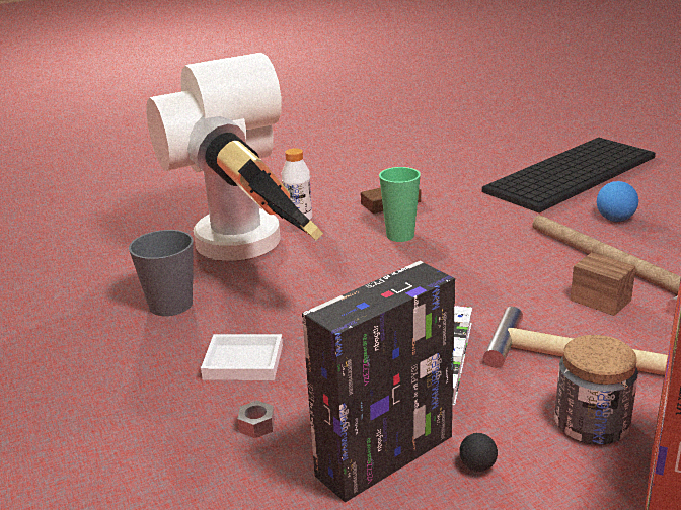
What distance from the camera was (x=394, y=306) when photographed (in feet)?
2.59

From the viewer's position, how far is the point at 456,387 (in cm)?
99.7

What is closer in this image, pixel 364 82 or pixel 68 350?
pixel 68 350

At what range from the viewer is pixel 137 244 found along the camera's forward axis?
1.19 meters

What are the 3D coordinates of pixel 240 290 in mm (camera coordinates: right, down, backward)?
(-150, 54, -1241)

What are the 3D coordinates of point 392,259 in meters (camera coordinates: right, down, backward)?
(0.082, 0.007, -1.307)

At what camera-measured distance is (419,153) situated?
1.71 metres

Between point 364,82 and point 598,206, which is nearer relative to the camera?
point 598,206

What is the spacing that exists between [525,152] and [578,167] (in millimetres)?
153

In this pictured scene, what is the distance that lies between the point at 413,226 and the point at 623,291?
363mm

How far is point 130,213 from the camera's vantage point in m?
1.51

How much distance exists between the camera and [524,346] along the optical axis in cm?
105.9

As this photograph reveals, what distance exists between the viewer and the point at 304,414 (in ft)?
3.20

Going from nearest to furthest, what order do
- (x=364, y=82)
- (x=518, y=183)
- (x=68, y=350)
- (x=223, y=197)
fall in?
(x=68, y=350)
(x=223, y=197)
(x=518, y=183)
(x=364, y=82)

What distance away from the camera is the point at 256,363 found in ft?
3.50

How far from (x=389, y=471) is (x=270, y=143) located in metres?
0.59

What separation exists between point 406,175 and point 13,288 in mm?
646
